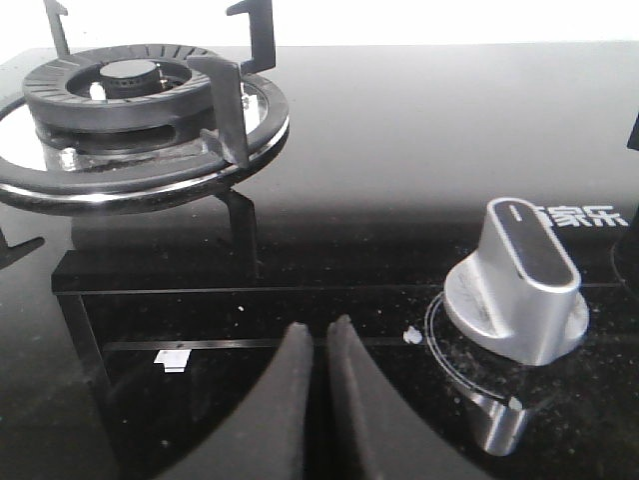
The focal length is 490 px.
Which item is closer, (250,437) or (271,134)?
(250,437)

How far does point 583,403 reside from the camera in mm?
150

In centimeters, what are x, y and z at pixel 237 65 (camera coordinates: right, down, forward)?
(-3.5, -6.5, 20.8)

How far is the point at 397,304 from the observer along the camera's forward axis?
186mm

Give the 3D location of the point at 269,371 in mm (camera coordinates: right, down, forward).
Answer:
(-10, 29, 93)

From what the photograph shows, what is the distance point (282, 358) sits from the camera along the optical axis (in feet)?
0.31

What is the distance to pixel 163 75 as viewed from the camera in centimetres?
32.2

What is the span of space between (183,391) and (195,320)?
32 mm

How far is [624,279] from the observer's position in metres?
0.19

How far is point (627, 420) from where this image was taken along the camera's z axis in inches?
5.70

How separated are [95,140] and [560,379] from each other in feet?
0.81

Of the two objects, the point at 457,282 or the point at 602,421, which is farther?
the point at 457,282

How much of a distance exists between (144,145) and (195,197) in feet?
0.17

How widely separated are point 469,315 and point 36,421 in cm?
13.8

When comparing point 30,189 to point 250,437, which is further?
point 30,189

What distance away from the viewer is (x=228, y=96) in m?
0.22

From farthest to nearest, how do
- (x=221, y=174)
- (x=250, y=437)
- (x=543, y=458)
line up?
1. (x=221, y=174)
2. (x=543, y=458)
3. (x=250, y=437)

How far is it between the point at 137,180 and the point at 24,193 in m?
0.06

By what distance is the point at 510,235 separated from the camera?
149 mm

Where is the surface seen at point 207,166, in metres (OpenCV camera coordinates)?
(-0.059, -0.028, 0.256)

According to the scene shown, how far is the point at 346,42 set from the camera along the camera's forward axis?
546mm

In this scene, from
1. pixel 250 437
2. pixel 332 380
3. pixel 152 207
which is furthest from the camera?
pixel 152 207

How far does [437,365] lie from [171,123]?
7.62 inches
